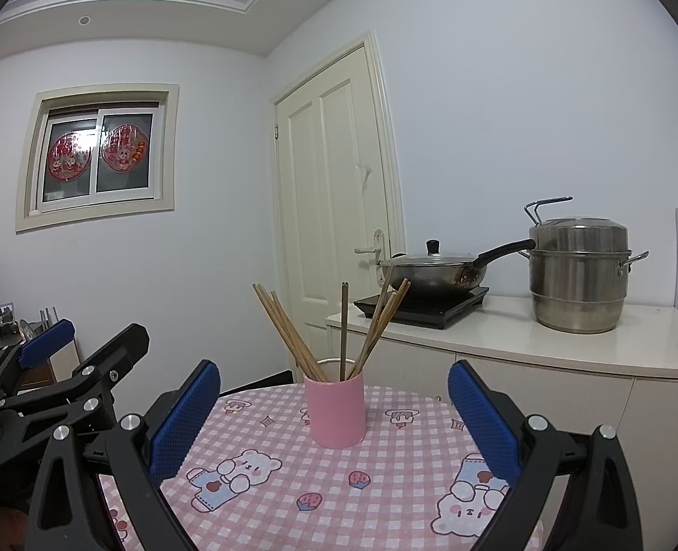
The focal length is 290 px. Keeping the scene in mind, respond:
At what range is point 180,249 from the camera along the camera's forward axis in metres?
1.458

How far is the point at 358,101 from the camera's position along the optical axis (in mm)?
1211

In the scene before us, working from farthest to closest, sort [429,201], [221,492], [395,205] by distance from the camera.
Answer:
[395,205] > [429,201] > [221,492]

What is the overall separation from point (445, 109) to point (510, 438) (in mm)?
1156

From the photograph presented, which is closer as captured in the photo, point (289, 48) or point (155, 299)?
point (155, 299)

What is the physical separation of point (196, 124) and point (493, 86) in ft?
5.318

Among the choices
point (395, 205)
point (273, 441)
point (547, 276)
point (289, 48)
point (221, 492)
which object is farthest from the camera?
point (289, 48)

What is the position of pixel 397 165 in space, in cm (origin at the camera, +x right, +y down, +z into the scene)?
(24.6, -46.0, 113.1)

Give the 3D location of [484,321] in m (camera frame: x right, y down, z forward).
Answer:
(0.356, 0.111, 0.635)

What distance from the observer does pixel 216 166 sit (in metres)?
1.573

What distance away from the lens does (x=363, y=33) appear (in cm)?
108.7

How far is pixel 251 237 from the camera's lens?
174.3 centimetres

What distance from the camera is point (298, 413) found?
1.453 ft

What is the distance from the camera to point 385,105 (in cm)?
110.4

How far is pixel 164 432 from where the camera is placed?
6.5cm

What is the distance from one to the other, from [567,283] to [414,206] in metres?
0.728

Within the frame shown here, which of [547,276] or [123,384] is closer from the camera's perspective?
[547,276]

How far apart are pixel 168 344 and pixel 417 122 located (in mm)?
1677

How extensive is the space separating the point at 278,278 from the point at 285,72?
142.9 cm

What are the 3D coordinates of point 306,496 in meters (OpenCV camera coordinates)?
(-0.036, 0.250, 0.256)

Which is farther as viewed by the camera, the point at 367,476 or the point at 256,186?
the point at 256,186

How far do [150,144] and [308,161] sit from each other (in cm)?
99.6

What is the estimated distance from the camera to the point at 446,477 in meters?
0.260
